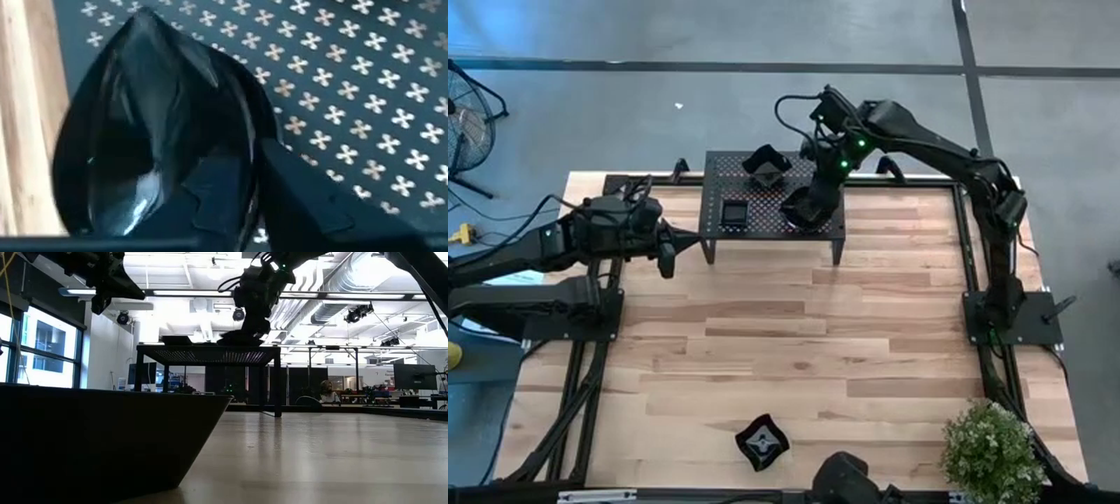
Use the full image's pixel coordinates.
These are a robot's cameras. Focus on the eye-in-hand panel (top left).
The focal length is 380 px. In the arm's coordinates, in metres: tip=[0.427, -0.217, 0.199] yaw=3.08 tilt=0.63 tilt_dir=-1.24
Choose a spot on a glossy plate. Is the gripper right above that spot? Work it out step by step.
Glossy plate: at (146, 139)
Going straight down, the gripper lands at: (273, 157)
Offset right in the image ≈ -0.038 m
Offset up in the image ≈ 0.005 m
Image right, in the arm's axes = (cos(yaw), sin(yaw)) = (cos(3.08), sin(3.08)) = (-0.998, 0.062)
Image up, in the arm's axes = (-sin(yaw), cos(yaw)) = (-0.062, -0.998)
Move = offset right × image right + offset up × image up = -0.038 × (-0.998, 0.062) + 0.005 × (-0.062, -0.998) = (0.038, -0.007) m
New position = tip + move = (0.427, -0.217) + (0.038, -0.007) = (0.465, -0.224) m
Distance to move = √(0.038² + (-0.007)²) = 0.039 m
Lined up (within 0.02 m)? 0.039 ≥ 0.02, so no
